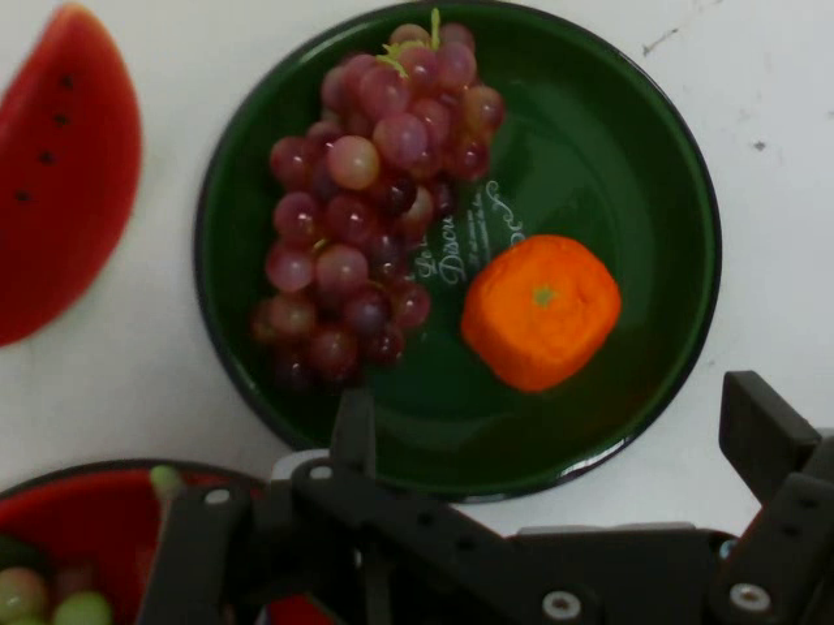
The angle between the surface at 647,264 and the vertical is 56 degrees.
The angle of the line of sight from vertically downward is 14 degrees.
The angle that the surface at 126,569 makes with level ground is 17 degrees.
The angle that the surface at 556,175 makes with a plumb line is 86 degrees.
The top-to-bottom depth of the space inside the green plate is 3 centimetres.
